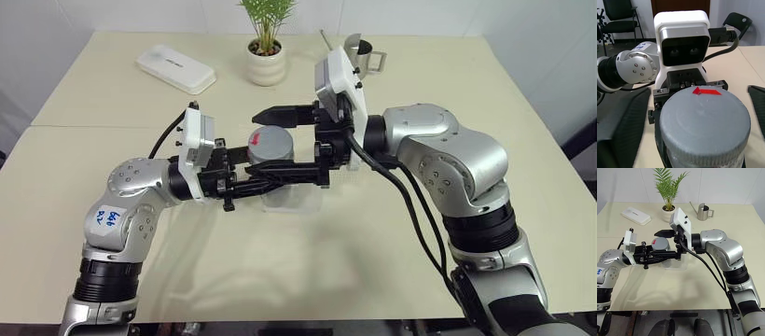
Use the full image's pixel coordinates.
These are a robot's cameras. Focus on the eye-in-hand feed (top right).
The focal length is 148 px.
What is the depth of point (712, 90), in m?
0.086
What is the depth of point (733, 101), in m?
0.081
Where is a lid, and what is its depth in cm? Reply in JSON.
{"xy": [704, 121], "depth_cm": 7.0}
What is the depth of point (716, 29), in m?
0.150
